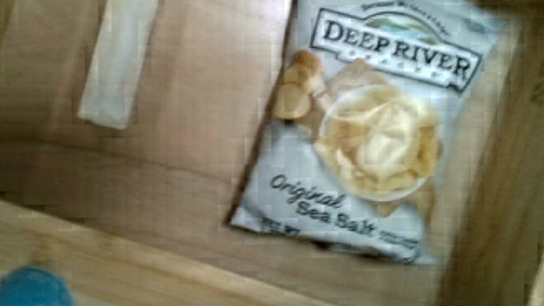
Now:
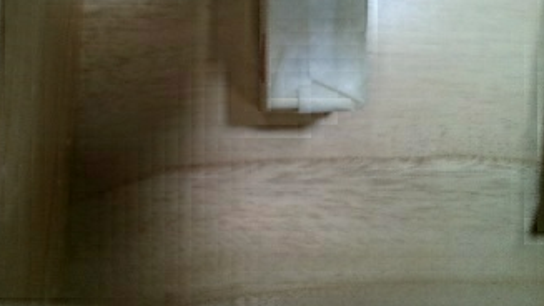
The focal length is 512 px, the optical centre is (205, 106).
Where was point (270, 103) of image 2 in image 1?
[79, 117]
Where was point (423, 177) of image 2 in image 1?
[169, 178]
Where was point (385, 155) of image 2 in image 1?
[150, 161]
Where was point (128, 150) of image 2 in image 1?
[9, 124]
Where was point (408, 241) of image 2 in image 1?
[151, 211]
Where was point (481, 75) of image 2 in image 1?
[215, 130]
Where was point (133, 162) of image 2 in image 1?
[11, 131]
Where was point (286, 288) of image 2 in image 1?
[77, 219]
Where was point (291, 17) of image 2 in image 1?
[97, 76]
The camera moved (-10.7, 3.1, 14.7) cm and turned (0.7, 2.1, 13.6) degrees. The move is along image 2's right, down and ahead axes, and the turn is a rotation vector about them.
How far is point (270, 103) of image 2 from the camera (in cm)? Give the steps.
Match in image 1: (79, 117)
Lens distortion: small
Corrected for the turn = (79, 117) rotated by (-0.7, -2.1, -13.6) degrees = (66, 155)
Disparity in x = 66 - 270 = -204 px
Pixels from centre = 66 - 205 = -139 px
Depth = (focal length * move right - pixels from centre * move ahead) / disparity = (512 * (-10.7) - (-139) * 14.7) / (-204) = (-5478.4 - (-2043.3)) / (-204) = -3435.1 / (-204) = 16.8 cm
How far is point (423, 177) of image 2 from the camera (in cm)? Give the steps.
Match in image 1: (169, 178)
Lens distortion: small
Corrected for the turn = (169, 178) rotated by (-0.7, -2.1, -13.6) degrees = (169, 193)
Disparity in x = 169 - 423 = -254 px
Pixels from centre = 169 - 205 = -36 px
Depth = (focal length * move right - pixels from centre * move ahead) / disparity = (512 * (-10.7) - (-36) * 14.7) / (-254) = (-5478.4 - (-529.2)) / (-254) = -4949.2 / (-254) = 19.5 cm
